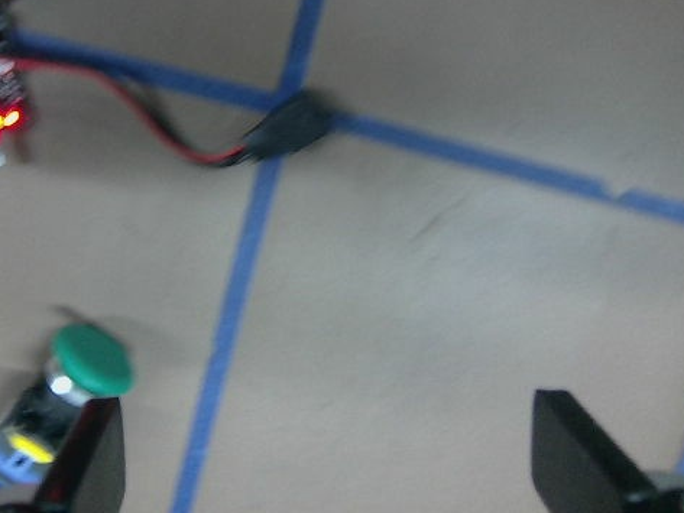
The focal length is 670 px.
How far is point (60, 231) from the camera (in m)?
0.29
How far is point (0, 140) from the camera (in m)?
0.28
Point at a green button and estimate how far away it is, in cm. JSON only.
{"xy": [90, 354], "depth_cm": 27.9}
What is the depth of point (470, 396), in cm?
31.9
